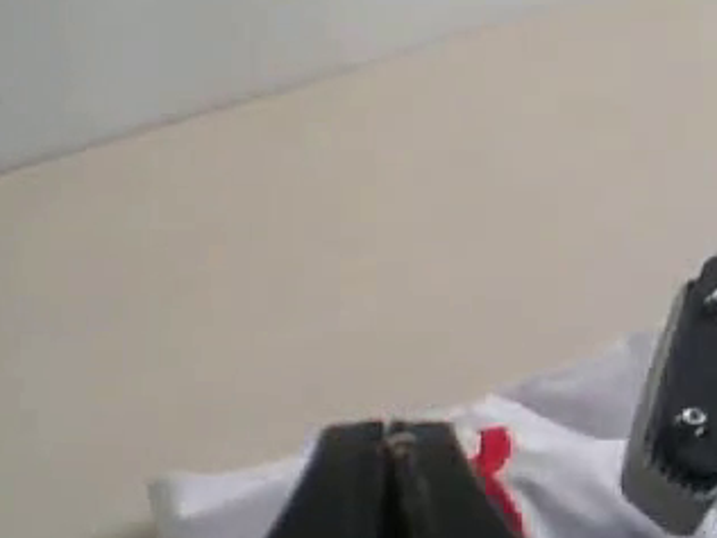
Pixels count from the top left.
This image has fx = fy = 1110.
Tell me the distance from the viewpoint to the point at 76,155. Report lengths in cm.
60.0
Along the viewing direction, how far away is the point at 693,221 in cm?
58.9
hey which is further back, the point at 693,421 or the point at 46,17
point at 46,17
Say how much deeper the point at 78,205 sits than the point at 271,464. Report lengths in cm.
11.6
